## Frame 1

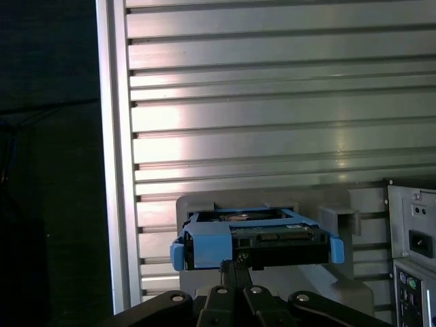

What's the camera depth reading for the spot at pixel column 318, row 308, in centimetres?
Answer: 9.9 centimetres
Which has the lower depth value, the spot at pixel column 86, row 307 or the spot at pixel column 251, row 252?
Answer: The spot at pixel column 251, row 252
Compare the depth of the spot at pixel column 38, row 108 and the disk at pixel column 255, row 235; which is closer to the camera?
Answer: The disk at pixel column 255, row 235
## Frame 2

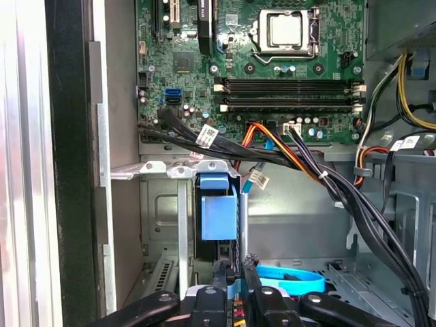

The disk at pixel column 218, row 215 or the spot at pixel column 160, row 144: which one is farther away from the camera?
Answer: The spot at pixel column 160, row 144
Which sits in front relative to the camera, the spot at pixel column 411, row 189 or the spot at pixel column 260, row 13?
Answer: The spot at pixel column 411, row 189
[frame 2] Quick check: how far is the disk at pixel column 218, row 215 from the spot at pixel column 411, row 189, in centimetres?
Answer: 17.8 centimetres
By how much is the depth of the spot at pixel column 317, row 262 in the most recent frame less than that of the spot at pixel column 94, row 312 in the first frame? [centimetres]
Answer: 80.2 centimetres
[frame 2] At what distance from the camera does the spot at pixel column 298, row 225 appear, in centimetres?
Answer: 32.3 centimetres
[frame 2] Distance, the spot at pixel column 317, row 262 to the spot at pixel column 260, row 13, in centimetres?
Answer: 29.1 centimetres
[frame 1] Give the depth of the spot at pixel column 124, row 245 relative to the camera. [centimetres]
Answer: 34.3 centimetres
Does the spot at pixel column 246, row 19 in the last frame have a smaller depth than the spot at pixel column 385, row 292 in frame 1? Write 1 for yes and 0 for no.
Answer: 1
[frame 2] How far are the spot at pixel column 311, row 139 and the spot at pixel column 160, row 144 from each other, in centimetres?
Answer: 16.8 centimetres
